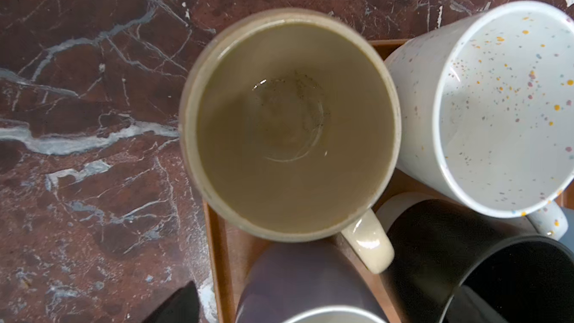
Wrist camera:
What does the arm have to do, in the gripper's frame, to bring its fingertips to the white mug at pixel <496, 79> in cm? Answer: 11.2 centimeters to the right; 3.8 centimeters up; 11.6 centimeters forward
